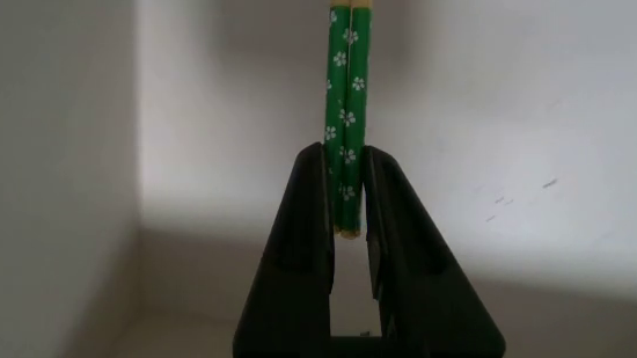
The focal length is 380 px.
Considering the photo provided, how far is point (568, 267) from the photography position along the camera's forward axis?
21.2cm

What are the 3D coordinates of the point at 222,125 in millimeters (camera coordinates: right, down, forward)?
(-49, -27, 192)

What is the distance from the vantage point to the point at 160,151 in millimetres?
195

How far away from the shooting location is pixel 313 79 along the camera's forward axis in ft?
0.595

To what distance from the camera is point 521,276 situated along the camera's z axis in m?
0.215

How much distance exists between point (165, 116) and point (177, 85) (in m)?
0.017

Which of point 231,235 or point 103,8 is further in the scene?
point 231,235

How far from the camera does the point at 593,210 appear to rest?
200mm

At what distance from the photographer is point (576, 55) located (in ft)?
0.555

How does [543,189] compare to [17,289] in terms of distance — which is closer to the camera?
[17,289]

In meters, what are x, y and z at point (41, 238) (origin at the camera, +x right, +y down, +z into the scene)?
(-0.104, 0.022, 0.141)

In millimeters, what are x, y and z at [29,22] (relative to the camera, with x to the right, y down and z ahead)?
(-92, -50, 118)

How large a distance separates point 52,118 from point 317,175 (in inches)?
3.92

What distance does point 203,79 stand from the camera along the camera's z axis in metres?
0.183

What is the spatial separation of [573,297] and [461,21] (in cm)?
16.8

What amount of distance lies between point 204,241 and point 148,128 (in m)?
0.069

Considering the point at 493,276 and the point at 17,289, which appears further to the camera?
the point at 493,276

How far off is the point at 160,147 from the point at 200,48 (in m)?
0.055

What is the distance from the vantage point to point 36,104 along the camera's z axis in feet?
0.415

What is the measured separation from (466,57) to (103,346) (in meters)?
0.228

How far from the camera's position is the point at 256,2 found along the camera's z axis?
169mm
